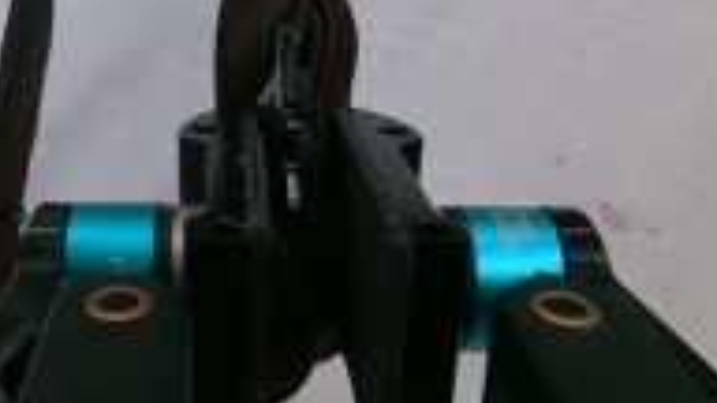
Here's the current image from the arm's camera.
<question>What's the distance from my viewpoint to the thin strap seen at column 16, row 65 in inches?</question>
<answer>8.8 inches</answer>
<question>what is distance of the spot at column 304, row 356 to the camera
Answer in inches.</question>
<answer>3.8 inches</answer>
<question>Please give distance of the spot at column 603, row 210 from the thin strap seen at column 16, row 65. Answer in inches.</question>
<answer>6.7 inches</answer>
<question>Judging from the image, how far is the spot at column 405, row 393 from the spot at column 304, row 356 in inches?</question>
<answer>0.8 inches</answer>
<question>The spot at column 603, row 210 or the spot at column 252, row 35: which one is nearer the camera?</question>
<answer>the spot at column 252, row 35</answer>
